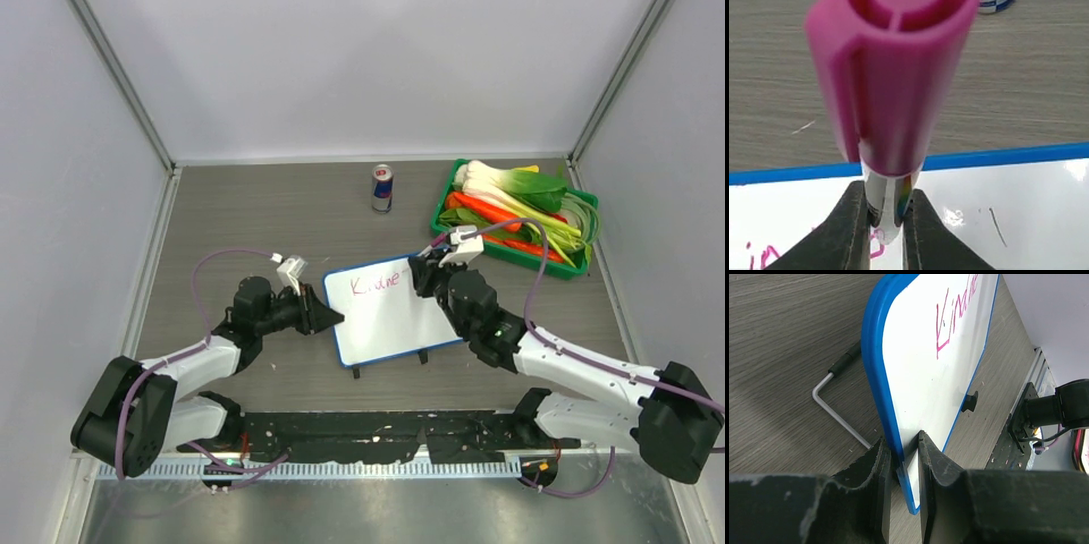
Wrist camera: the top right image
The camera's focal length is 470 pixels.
<question>How far is the board located at (1084, 214) from the spot at (941, 237) in centimetres? Roughly is fine.</question>
<answer>distance from the board located at (1084, 214) to the spot at (941, 237) is roughly 12 centimetres</answer>
<question>How far does the spot at (1078, 255) lie from the point of view of this shot in centimetres? Roughly is fine.</question>
<answer>The picture puts the spot at (1078, 255) at a depth of 20 centimetres.</answer>
<question>is the camera less than 40 centimetres away from the spot at (985, 188)
True or false?</question>
<answer>true</answer>
<question>Need depth of the board located at (1084, 214) from the camera. [centimetres] Roughly is fine.</question>
<answer>Along the camera's viewing axis, the board located at (1084, 214) is 20 centimetres out.</answer>
<question>distance from the spot at (788, 8) to the spot at (985, 188) in centimetres? Roughly is fine.</question>
<answer>The distance of the spot at (788, 8) from the spot at (985, 188) is about 40 centimetres.</answer>
<question>Find which of the spot at (951, 105) and the spot at (849, 269) lies farther from the camera.</question>
<answer>Checking the spot at (951, 105) against the spot at (849, 269), the farther from the camera turns out to be the spot at (951, 105).</answer>
